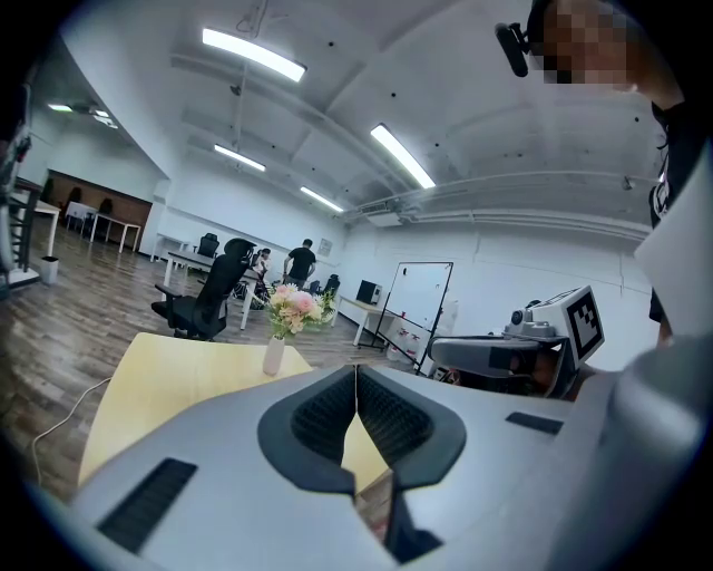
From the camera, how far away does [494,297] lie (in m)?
2.49

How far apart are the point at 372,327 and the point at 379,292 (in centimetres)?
89.6

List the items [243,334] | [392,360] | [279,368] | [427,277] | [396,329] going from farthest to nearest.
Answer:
[396,329]
[392,360]
[427,277]
[243,334]
[279,368]

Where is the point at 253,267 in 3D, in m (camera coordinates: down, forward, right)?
(-0.439, 4.270, -2.876)

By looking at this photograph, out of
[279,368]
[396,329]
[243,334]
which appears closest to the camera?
[279,368]

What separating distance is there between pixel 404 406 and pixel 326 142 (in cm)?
414.3

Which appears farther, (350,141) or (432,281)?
(350,141)

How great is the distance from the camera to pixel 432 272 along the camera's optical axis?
2.40 metres

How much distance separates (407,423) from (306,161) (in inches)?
193.38

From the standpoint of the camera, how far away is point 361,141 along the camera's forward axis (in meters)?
2.58

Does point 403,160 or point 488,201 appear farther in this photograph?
point 488,201

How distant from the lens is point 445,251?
11.442 feet

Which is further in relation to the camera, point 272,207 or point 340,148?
point 272,207

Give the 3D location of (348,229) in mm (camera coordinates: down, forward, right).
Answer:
(-2101, 6429, -347)

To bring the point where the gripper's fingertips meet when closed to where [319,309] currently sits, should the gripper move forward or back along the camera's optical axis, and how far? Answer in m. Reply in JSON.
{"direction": "forward", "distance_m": 0.342}

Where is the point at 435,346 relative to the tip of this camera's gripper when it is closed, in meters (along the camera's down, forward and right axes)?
(0.008, 0.040, 0.067)

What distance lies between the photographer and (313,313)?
0.44 m

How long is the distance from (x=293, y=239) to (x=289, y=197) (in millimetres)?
1397

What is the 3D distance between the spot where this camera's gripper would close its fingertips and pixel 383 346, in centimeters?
374.0

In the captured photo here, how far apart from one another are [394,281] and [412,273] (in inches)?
17.56

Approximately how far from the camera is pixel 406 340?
3.30m

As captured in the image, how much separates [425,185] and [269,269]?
452.0 cm

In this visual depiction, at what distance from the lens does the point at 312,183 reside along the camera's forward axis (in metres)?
4.25

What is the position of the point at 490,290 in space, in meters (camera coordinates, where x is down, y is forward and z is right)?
(0.137, 2.563, 2.385)

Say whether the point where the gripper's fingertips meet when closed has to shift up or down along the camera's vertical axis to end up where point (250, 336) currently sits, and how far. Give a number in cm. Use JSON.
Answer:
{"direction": "down", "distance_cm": 68.1}

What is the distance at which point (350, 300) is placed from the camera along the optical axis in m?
3.72

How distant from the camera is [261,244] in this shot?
475.6 cm
